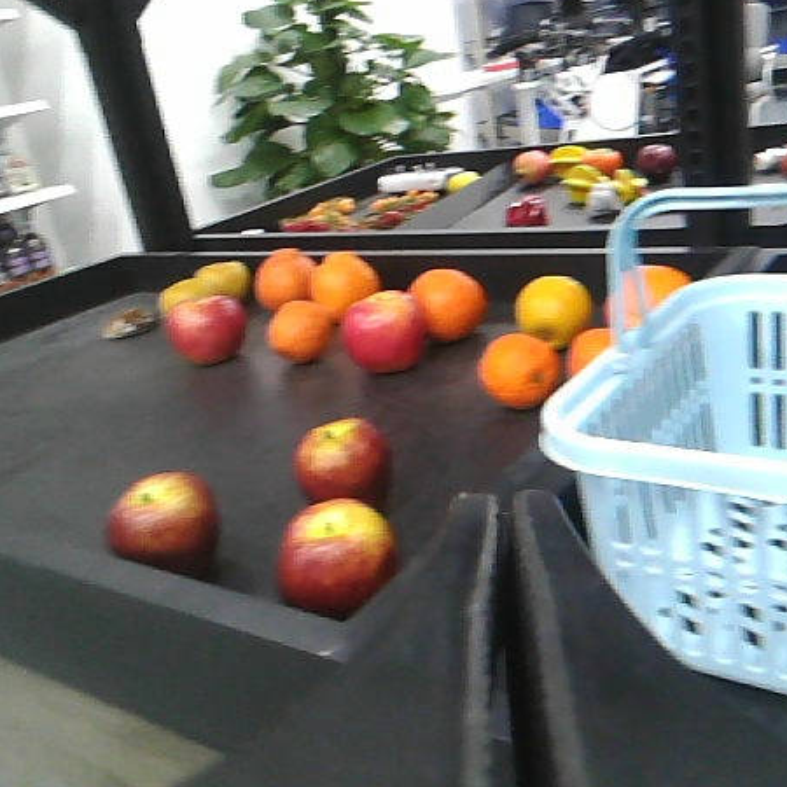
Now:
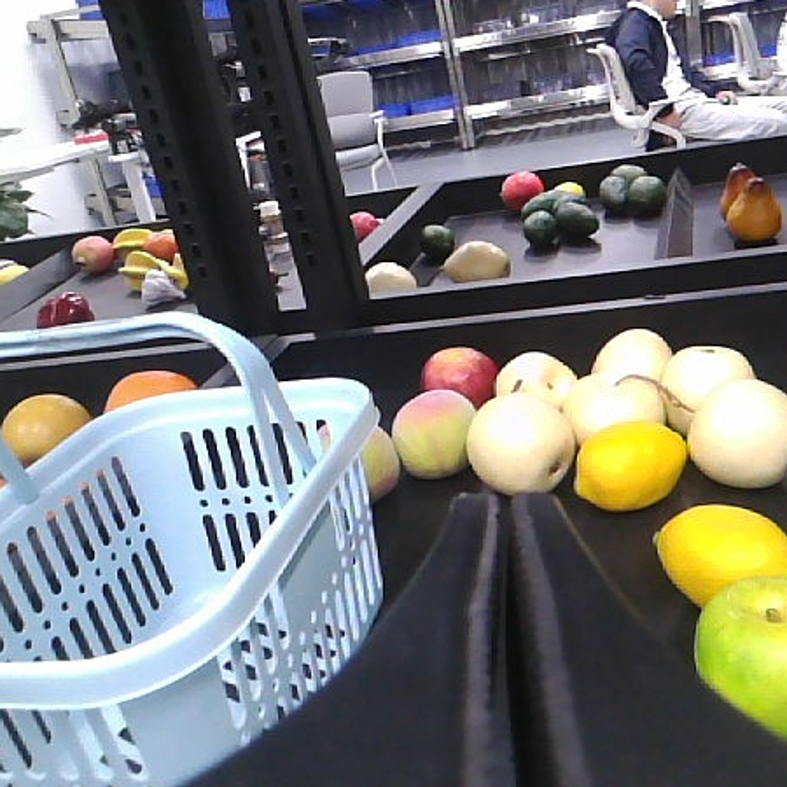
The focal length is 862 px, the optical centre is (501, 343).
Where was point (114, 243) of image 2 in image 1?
[550, 159]
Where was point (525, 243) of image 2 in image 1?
out of view
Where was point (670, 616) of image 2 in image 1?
out of view
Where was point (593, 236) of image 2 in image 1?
out of view
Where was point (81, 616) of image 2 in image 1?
hidden
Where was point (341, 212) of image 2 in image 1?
out of view
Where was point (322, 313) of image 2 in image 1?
out of view
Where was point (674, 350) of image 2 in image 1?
out of view
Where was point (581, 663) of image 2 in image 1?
on the gripper
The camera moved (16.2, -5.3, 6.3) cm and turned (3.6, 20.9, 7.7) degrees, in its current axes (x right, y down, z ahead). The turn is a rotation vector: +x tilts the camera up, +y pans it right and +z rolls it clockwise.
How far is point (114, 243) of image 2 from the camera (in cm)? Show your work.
Match in image 1: (550, 159)
Lens distortion: small
Corrected for the turn = (550, 159) rotated by (-3.6, -20.9, -7.7) degrees = (206, 224)
Parallax in x = 206 - 114 = 92 px
Pixels from centre = 206 - 501 = -295 px
Depth = (focal length * move right - pixels from centre * move ahead) / parallax = (862 * 16.2 - (-295) * 6.3) / 92 = (13964.4 - (-1858.5)) / 92 = 15822.9 / 92 = 172.0 cm
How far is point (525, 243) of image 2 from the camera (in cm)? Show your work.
Match in image 1: out of view, so can't triangulate
Depth by eye ≈ 140.8 cm
